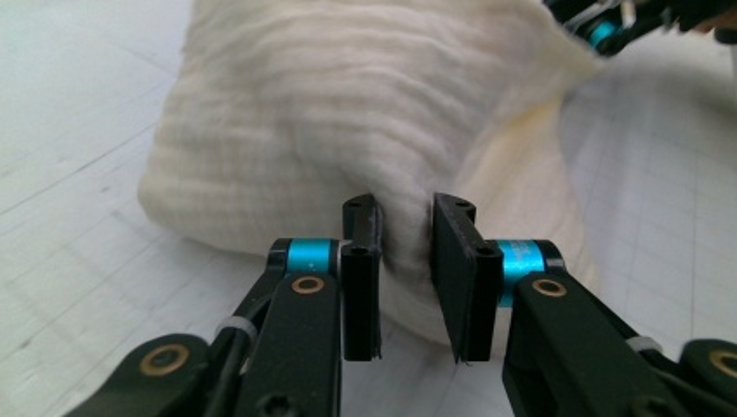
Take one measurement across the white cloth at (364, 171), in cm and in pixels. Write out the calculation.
True span ≈ 19.0 cm
Opposite edges: (146, 171), (565, 171)
Span in pixels = 565 - 146 = 419 px
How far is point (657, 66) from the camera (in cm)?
28.8
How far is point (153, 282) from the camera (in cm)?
13.6
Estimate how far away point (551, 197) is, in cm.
17.9
